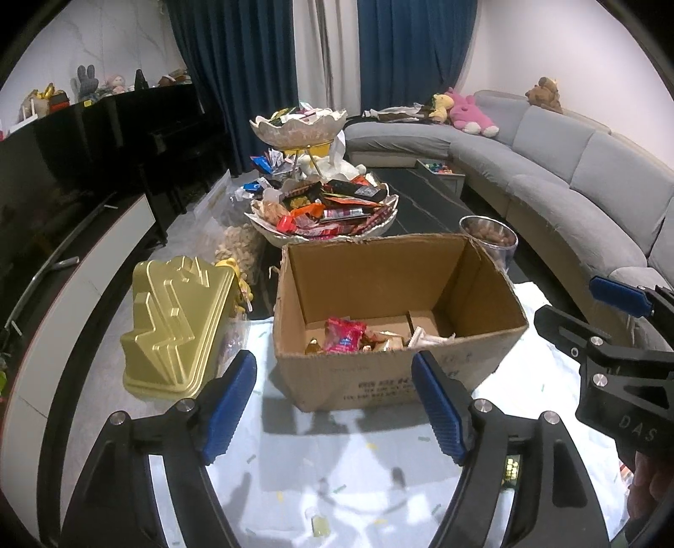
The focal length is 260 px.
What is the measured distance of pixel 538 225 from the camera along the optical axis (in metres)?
0.842

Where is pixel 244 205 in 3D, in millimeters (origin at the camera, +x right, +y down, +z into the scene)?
(-185, -167, 496)

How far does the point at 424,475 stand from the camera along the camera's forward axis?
224mm

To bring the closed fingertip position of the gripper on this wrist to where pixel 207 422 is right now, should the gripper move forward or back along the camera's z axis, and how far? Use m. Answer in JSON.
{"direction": "back", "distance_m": 0.060}

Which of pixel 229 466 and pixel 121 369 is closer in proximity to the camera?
pixel 229 466

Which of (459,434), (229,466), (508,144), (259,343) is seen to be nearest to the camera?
(459,434)

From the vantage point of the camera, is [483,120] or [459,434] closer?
[459,434]

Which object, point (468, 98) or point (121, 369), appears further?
point (468, 98)

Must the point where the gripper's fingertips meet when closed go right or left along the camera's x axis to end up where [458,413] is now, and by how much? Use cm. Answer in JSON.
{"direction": "right", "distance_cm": 4.2}

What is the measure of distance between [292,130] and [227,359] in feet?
1.245

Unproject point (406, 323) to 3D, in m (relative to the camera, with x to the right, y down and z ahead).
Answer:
(0.109, 0.056, 0.377)

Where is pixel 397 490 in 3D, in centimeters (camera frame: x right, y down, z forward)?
(7.0, 22.6, 21.5)

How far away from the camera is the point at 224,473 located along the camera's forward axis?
0.232 meters

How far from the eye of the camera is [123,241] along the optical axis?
1011 mm

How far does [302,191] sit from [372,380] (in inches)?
16.29

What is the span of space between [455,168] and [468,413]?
6.070ft

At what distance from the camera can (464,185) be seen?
151.8 centimetres

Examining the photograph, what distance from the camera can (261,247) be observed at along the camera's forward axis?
1.759ft

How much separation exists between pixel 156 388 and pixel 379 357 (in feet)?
0.755

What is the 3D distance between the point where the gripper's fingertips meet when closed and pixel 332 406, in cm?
18.1

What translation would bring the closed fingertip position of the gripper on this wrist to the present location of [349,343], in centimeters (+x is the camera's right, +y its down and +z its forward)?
(2.0, 3.7, 19.1)

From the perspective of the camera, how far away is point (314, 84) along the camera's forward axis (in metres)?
1.812

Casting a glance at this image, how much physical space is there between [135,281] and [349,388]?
0.825ft

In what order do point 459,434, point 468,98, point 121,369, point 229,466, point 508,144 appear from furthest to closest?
point 468,98 → point 508,144 → point 121,369 → point 229,466 → point 459,434

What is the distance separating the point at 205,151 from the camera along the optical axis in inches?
67.57

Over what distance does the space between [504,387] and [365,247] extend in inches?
10.92

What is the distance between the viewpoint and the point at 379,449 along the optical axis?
0.838 ft
